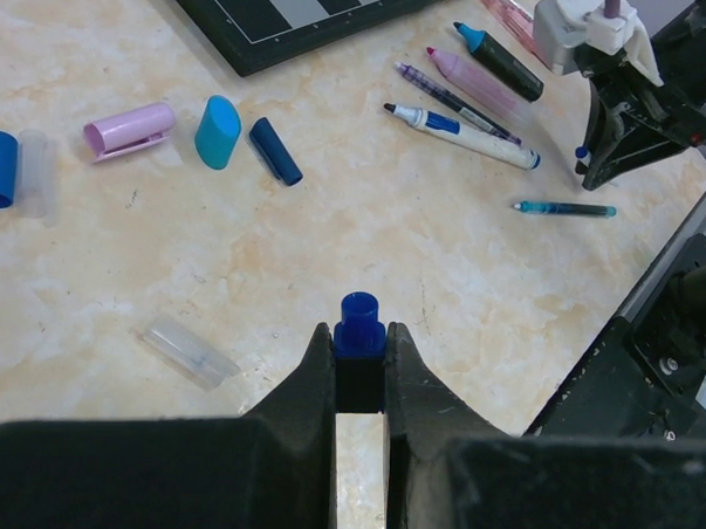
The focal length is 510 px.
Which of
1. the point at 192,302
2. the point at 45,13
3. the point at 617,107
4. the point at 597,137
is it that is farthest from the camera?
the point at 597,137

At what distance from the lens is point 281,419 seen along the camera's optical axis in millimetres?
80

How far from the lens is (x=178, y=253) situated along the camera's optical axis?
0.251 meters

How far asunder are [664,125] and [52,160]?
1.206ft

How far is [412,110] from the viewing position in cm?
35.5

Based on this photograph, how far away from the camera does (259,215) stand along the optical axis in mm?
280

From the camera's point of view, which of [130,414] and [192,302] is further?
[192,302]

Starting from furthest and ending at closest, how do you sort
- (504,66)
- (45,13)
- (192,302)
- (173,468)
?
(504,66)
(45,13)
(192,302)
(173,468)

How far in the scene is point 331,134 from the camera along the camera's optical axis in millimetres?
328

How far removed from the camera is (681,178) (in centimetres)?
53.2

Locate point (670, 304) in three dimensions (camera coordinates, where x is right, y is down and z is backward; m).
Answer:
(0.262, 0.033, -0.407)

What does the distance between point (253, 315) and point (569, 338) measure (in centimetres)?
22.7

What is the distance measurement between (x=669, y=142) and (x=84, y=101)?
1.270 feet

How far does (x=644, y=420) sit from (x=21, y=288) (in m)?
0.382

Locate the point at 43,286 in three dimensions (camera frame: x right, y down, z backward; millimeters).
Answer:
(-132, 9, -219)

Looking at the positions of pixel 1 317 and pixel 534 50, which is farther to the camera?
pixel 534 50

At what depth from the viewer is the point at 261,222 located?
279 mm

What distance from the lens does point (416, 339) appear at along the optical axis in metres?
0.294

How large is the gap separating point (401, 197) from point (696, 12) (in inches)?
8.43

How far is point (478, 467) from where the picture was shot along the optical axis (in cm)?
4.2

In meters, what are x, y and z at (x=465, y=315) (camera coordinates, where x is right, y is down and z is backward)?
(0.071, 0.032, -0.318)

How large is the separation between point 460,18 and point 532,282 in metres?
0.256

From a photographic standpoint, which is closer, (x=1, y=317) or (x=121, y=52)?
(x=1, y=317)
